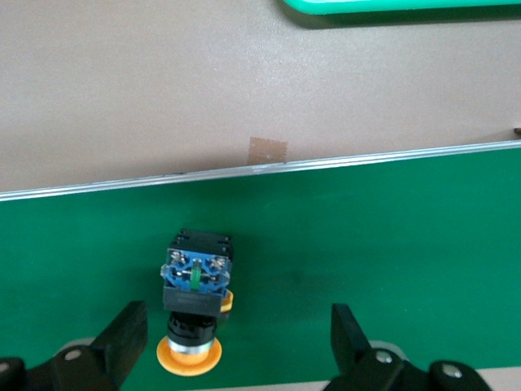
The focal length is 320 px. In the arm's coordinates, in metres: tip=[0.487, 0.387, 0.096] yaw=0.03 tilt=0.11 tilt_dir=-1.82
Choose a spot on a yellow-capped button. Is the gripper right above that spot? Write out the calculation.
Yellow-capped button: at (195, 301)
Where the gripper would land: (246, 279)
Offset right in the picture ≈ -0.023 m
Offset up in the picture ≈ 0.008 m, ignoring height (the point only appears below the landing spot because of the viewpoint)
Picture right, in the arm's axes = (cos(yaw), sin(yaw)) = (cos(0.03), sin(0.03)) = (1.000, 0.030)
Picture up, in the arm's axes = (-sin(yaw), cos(yaw)) = (-0.030, 1.000)
Move = offset right · picture right + offset up · picture up = -0.023 · (1.000, 0.030) + 0.008 · (-0.030, 1.000) = (-0.023, 0.007) m
Target = tip + move = (0.487, 0.387) + (-0.023, 0.007) = (0.464, 0.394) m
Distance to move = √((-0.023)² + 0.007²) = 0.024 m
Lined up (within 0.02 m)? 0.024 ≥ 0.02, so no
